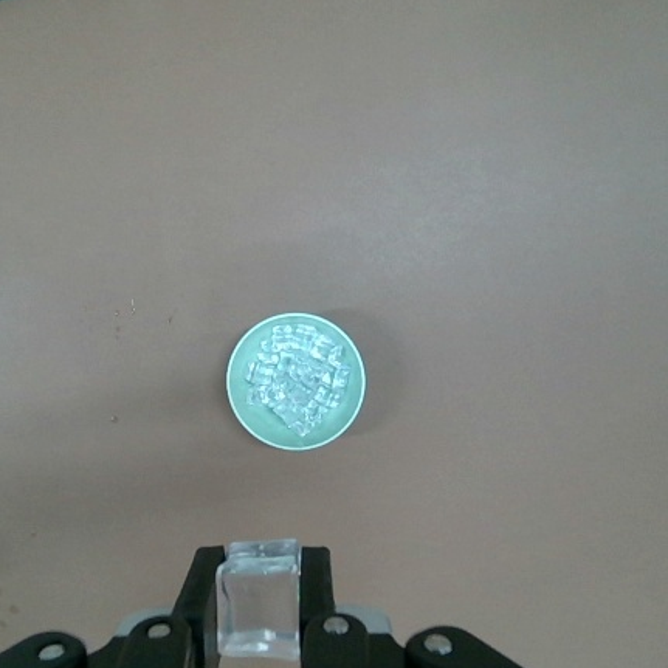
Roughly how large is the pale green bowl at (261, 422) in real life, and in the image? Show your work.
Real size ≈ 13.7 cm
Edge pixels: (296, 313), (296, 450)
Size in pixels = 450 - 313 = 137 px
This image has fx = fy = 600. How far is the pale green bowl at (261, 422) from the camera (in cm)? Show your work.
Depth = focal length · real size / size in pixels = 600 · 13.7 / 137 = 60.0 cm
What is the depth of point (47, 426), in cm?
65.2
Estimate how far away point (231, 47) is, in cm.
59.6
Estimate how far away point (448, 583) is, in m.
0.648
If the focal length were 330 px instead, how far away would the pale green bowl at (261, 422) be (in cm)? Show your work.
Depth = focal length · real size / size in pixels = 330 · 13.7 / 137 = 33.0 cm
